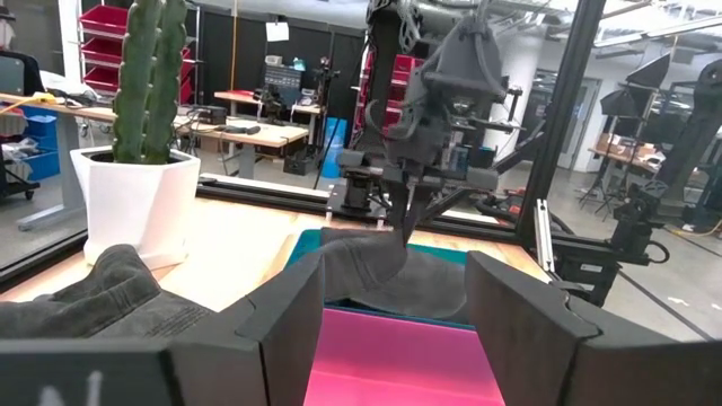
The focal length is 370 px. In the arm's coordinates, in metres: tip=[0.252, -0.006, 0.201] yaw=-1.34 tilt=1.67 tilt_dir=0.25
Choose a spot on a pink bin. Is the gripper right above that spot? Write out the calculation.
Pink bin: at (394, 361)
Where the gripper would land: below the picture
Error right in the picture ≈ 0.051 m
Error up in the picture ≈ 0.208 m
Picture right, in the arm's axes = (cos(yaw), sin(yaw)) = (cos(-1.34), sin(-1.34)) = (0.229, -0.973)
Picture up, in the arm's axes = (-sin(yaw), cos(yaw)) = (0.973, 0.229)
Move = error right × picture right + error up × picture up = 0.051 × (0.229, -0.973) + 0.208 × (0.973, 0.229) = (0.214, -0.002) m
New position = tip + move = (0.252, -0.006) + (0.214, -0.002) = (0.466, -0.008) m
Length of the move = √(0.214² + (-0.002)²) = 0.214 m
Lined up (within 0.02 m)? 0.214 ≥ 0.02, so no
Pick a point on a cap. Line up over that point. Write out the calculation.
Cap: at (384, 271)
Where the gripper would land: below the picture
Error right in the picture ≈ 0.031 m
Error up in the picture ≈ 0.257 m
Picture right, in the arm's axes = (cos(yaw), sin(yaw)) = (cos(-1.34), sin(-1.34)) = (0.229, -0.973)
Picture up, in the arm's axes = (-sin(yaw), cos(yaw)) = (0.973, 0.229)
Move = error right × picture right + error up × picture up = 0.031 × (0.229, -0.973) + 0.257 × (0.973, 0.229) = (0.257, 0.029) m
New position = tip + move = (0.252, -0.006) + (0.257, 0.029) = (0.509, 0.023) m
Length of the move = √(0.257² + 0.029²) = 0.259 m
Already lined up (within 0.02 m)? 0.259 ≥ 0.02, so no
